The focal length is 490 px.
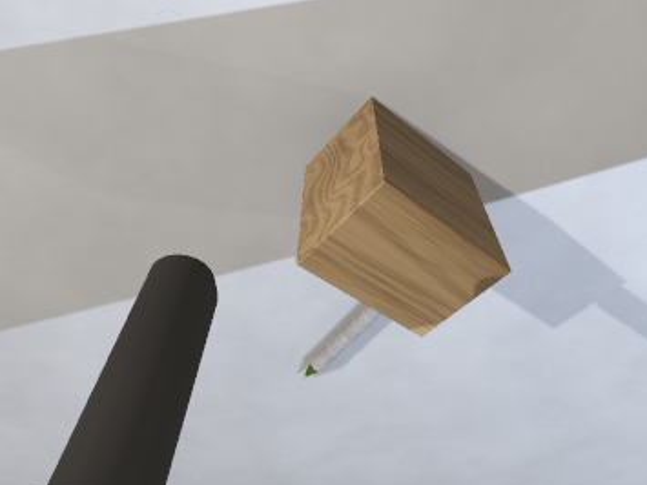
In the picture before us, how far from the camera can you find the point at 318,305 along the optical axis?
29.3 cm

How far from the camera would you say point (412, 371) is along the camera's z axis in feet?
1.090

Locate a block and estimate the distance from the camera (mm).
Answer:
(396,223), 167 mm

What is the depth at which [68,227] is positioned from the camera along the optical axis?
0.844ft

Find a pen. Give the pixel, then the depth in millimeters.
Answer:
(341, 340), 299 millimeters

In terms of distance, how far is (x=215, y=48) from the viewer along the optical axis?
19.3 centimetres

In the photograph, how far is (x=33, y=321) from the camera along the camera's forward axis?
305mm

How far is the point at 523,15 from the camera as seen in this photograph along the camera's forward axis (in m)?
0.180

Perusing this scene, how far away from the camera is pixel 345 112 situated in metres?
0.211

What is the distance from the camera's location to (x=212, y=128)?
0.714ft
